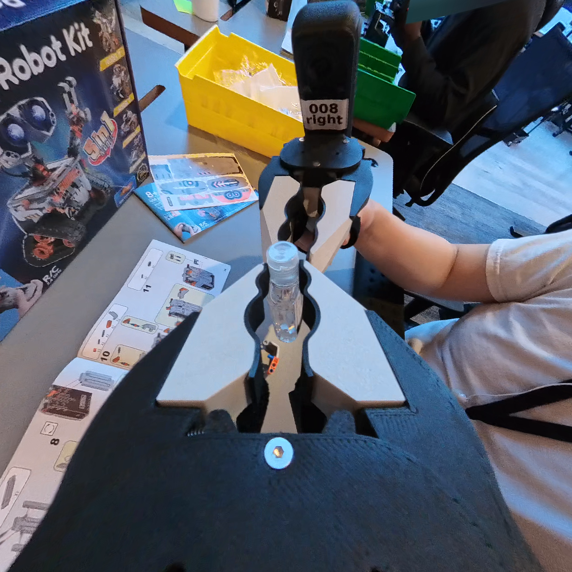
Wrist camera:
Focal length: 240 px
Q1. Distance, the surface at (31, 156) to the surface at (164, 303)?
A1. 19.3 cm.

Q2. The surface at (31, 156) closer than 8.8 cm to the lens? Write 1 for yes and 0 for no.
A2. 0

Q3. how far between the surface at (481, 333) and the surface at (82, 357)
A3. 52.4 cm.

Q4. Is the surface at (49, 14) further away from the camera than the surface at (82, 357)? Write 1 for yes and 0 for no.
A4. 0

